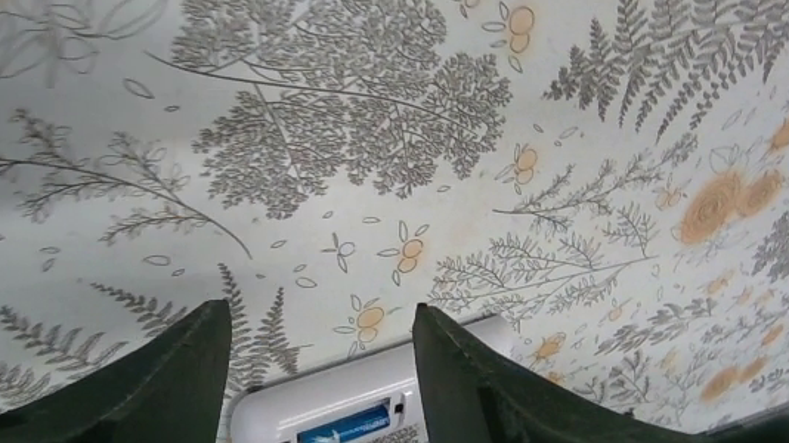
Q1. How far must the arm move sideways so the gripper is aligned with the blue battery?
A1. 0.3 cm to the left

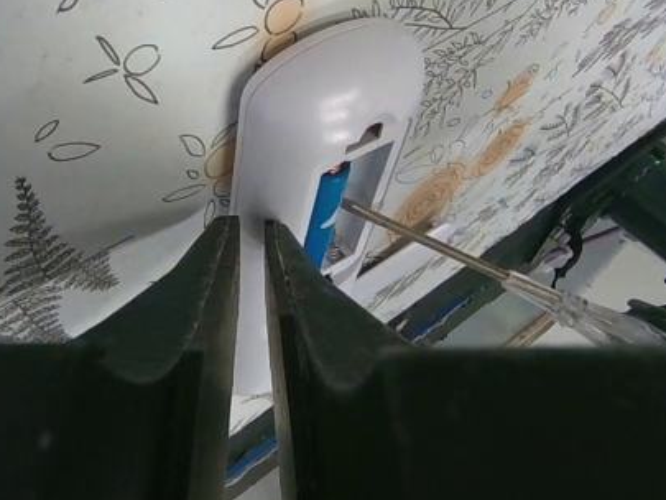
Q2. How far must the arm move sideways so the gripper is aligned with the blue battery?
A2. 1.8 cm to the right

